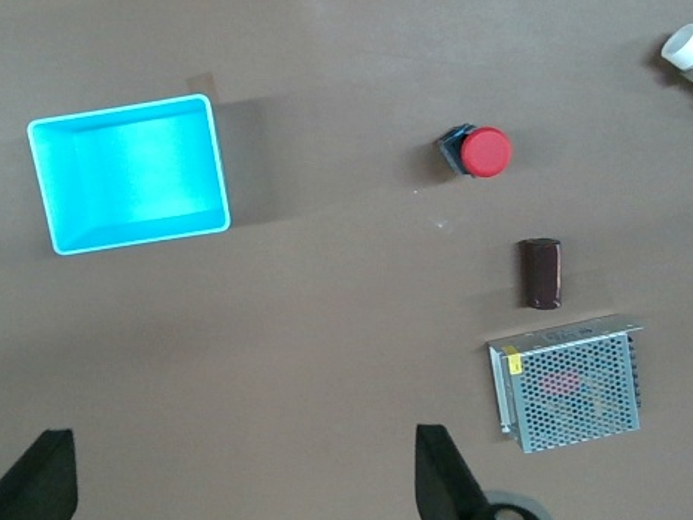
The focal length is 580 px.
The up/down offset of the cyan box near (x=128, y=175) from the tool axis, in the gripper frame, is 73 millimetres up.
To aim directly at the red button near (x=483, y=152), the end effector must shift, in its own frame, up.
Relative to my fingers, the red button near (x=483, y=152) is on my right.
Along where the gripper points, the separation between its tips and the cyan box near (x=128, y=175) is 364 millimetres.
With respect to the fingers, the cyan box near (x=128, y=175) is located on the left.
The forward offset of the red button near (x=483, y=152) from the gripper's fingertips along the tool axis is 287 millimetres.
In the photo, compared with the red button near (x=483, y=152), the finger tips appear lower.
